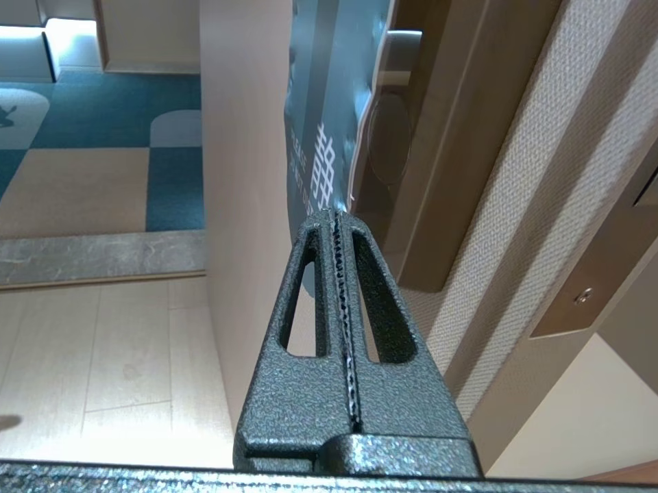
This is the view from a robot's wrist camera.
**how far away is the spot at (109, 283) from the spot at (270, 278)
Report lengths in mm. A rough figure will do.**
~1020 millimeters

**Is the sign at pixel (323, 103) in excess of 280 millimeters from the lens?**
No

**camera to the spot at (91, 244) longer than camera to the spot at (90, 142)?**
No

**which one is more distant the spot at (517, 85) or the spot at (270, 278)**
The spot at (270, 278)

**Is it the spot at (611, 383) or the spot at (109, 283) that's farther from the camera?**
The spot at (109, 283)

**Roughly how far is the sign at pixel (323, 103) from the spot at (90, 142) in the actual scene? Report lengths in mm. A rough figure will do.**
~2217 millimeters

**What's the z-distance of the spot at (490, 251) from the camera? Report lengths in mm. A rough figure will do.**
~163 millimeters

